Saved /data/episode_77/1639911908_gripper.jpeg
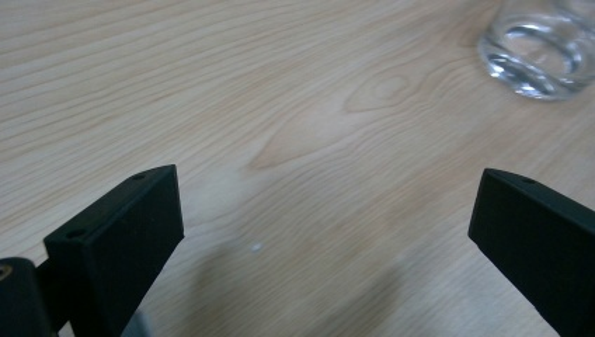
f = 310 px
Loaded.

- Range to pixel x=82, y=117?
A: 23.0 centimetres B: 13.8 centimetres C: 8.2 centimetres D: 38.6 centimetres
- B
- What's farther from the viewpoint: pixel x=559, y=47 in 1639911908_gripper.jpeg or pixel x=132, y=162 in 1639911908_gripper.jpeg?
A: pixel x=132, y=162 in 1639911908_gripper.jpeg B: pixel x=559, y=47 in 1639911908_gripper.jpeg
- B
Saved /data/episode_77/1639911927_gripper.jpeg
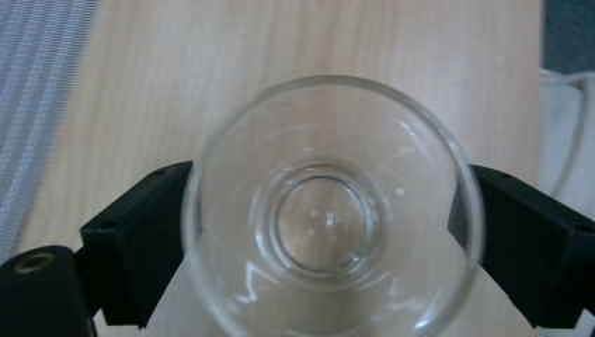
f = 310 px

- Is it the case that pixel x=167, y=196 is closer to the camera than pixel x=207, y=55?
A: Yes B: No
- A
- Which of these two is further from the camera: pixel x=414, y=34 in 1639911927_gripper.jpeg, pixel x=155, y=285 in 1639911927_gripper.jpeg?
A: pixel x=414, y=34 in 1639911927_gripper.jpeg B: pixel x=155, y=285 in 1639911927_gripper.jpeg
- A
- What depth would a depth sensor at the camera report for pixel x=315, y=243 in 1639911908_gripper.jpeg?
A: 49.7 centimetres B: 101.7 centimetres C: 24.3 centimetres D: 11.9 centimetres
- D
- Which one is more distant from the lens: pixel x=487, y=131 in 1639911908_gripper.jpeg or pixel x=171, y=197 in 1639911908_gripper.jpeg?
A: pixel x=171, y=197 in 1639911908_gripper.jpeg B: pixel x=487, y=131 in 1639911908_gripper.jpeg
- B
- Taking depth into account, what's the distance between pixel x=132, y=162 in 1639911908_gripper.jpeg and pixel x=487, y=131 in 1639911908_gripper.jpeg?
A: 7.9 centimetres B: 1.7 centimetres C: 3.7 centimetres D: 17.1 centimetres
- D
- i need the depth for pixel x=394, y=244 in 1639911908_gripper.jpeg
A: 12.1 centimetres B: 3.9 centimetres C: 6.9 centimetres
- A
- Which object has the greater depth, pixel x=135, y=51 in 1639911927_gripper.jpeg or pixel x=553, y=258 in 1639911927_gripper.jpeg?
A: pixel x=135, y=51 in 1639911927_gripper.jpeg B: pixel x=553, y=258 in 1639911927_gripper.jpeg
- A
